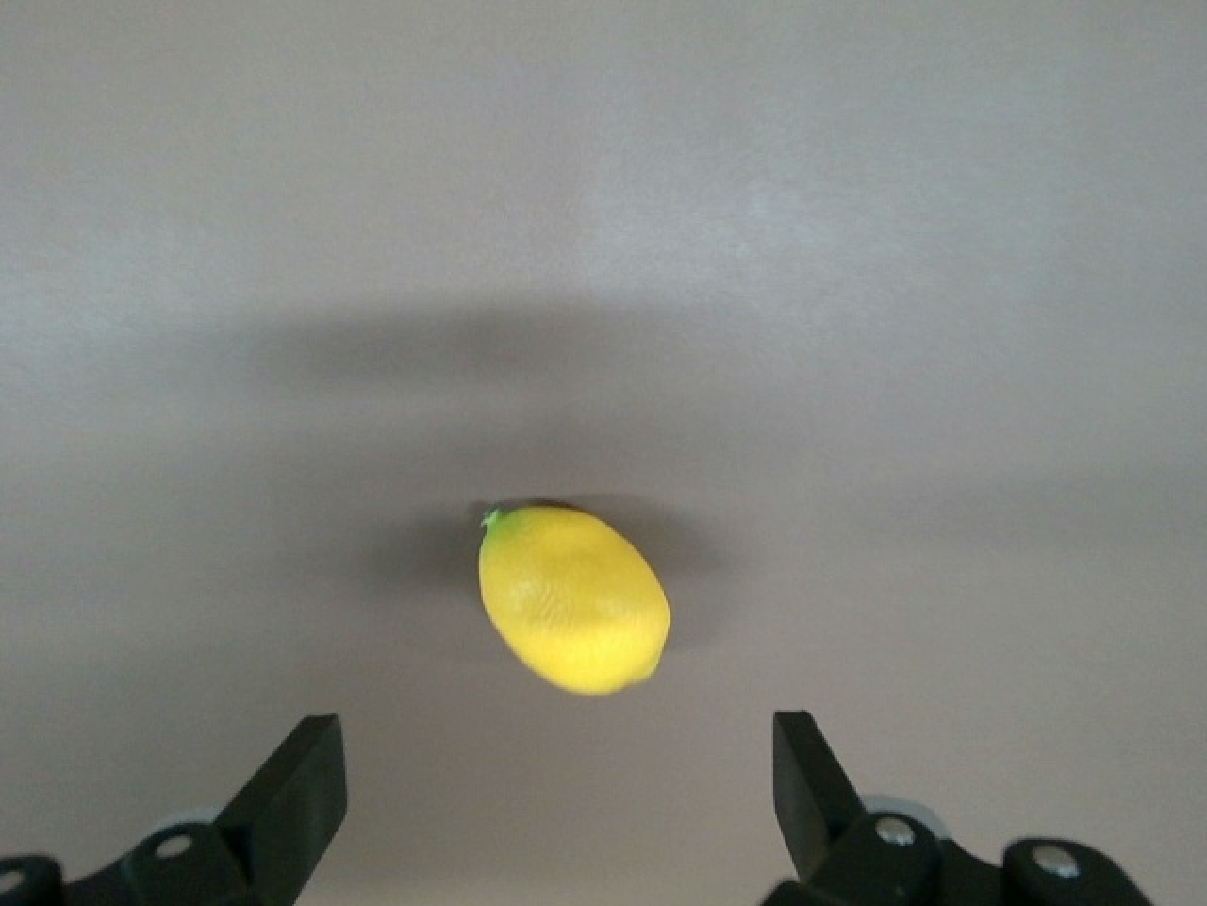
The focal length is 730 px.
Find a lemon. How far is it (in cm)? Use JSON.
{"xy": [572, 599], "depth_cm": 26.7}
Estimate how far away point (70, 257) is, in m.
0.284
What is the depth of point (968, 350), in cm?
28.2
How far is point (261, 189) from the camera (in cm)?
27.6
